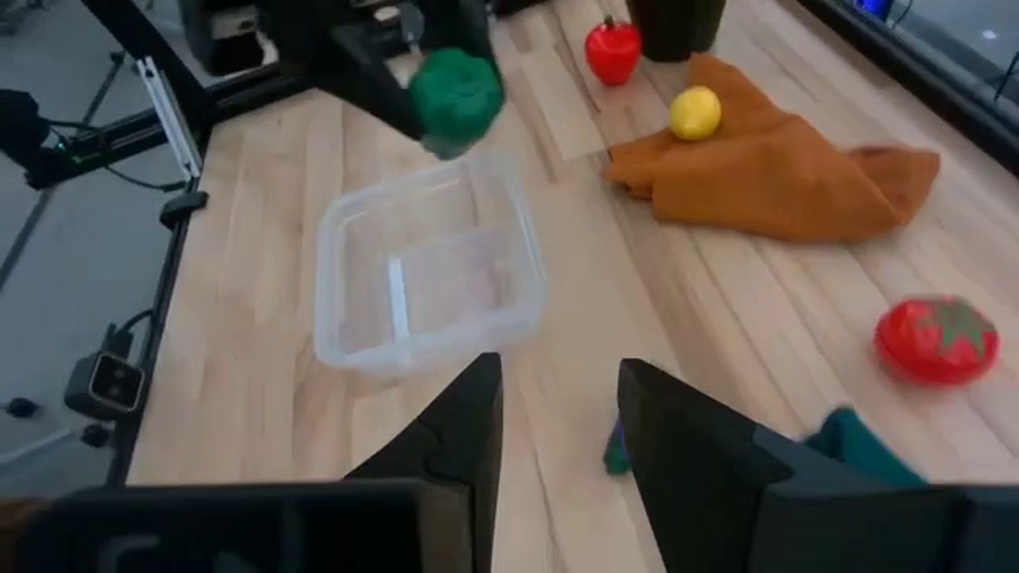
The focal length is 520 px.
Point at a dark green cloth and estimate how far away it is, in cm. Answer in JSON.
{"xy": [847, 443], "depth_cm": 26.0}
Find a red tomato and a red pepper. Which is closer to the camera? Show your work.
Red tomato: at (935, 336), depth: about 28.3 cm
Red pepper: at (613, 38), depth: about 50.6 cm
Compare the depths: 28.3 < 50.6
Closer: red tomato
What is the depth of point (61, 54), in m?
3.580
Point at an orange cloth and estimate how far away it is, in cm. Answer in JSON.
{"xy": [761, 180], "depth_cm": 38.7}
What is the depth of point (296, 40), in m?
0.239
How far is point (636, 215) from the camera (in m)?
0.443
